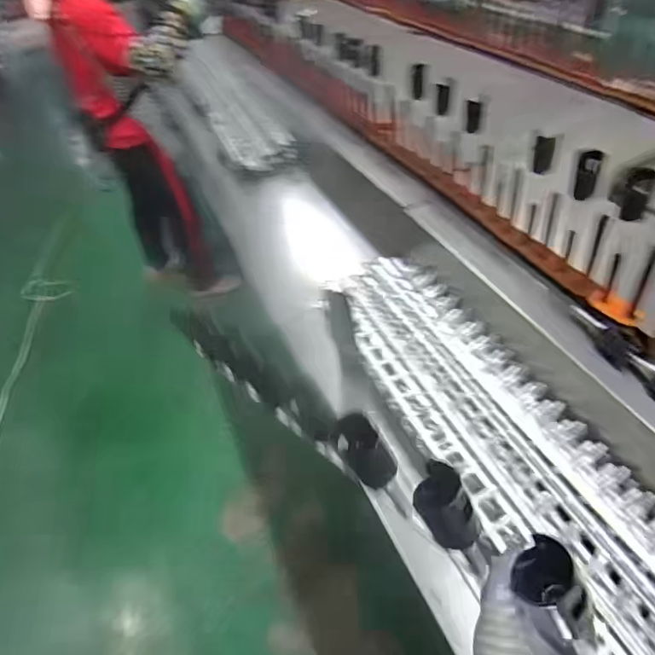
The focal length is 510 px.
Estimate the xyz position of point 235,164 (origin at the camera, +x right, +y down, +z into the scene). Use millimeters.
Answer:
(-314, -560, 1742)

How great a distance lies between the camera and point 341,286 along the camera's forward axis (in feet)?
4.025

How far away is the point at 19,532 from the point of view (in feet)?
5.337

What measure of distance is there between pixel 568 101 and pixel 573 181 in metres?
0.852

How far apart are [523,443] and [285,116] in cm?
156.3

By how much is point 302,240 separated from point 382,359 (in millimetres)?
910

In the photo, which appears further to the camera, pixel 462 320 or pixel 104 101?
pixel 104 101

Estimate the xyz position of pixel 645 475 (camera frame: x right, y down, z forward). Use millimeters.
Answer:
(473, 220, 757)

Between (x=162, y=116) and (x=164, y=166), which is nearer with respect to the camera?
(x=164, y=166)

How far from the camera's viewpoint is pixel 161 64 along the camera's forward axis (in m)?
1.598

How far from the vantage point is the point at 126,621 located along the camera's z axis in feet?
4.874

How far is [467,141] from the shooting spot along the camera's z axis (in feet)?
3.415

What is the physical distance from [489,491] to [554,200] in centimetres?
49.3

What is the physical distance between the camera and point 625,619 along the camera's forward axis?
26.49 inches

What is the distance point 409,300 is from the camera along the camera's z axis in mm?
1123

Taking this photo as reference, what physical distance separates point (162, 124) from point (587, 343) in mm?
2022

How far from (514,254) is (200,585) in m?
1.322

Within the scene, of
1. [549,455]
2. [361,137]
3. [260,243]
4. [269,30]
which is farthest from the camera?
[269,30]

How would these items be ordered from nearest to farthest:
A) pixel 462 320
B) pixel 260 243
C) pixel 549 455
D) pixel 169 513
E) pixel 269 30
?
pixel 549 455
pixel 462 320
pixel 169 513
pixel 260 243
pixel 269 30

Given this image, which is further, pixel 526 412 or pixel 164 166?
pixel 164 166

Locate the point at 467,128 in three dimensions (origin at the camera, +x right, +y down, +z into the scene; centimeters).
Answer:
(28.2, -40.0, 102.0)

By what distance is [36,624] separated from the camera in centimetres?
144.3

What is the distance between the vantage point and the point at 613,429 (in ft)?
2.613
